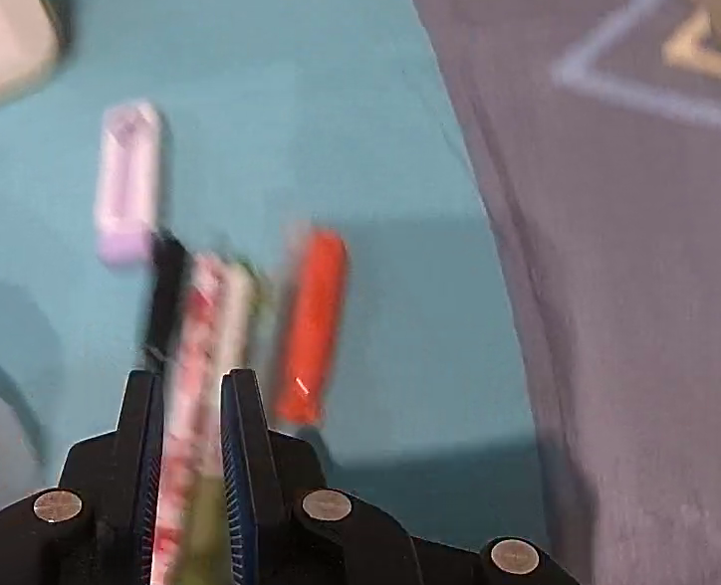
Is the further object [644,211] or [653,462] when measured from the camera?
[644,211]

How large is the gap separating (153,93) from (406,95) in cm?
11.9

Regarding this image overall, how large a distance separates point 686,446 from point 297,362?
0.137 meters

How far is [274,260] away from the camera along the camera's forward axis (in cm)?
22.2

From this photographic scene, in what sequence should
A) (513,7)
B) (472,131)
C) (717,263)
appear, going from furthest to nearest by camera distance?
1. (513,7)
2. (472,131)
3. (717,263)

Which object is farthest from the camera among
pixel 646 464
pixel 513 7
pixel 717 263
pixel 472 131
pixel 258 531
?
pixel 513 7

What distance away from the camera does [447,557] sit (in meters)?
0.074

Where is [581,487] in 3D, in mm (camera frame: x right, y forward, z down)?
(73, 182, 62)

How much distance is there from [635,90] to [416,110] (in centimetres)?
10.4

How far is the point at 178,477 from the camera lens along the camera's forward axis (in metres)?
0.184

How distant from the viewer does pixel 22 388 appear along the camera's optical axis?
204mm

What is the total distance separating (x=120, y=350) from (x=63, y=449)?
4.2 centimetres

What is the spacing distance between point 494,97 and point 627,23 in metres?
0.093

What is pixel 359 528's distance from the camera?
0.075m

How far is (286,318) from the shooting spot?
210 millimetres

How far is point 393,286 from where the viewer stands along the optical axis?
0.710 feet

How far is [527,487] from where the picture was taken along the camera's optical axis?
0.602 ft

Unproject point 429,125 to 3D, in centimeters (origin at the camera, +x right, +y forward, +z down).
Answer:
(3.0, 24.5, -6.7)

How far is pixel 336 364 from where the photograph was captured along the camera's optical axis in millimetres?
205

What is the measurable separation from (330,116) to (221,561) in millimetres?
177

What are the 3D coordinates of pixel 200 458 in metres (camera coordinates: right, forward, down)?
(-0.049, 0.187, 0.054)

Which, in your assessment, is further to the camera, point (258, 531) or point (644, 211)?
point (644, 211)

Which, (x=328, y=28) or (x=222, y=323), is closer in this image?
(x=222, y=323)
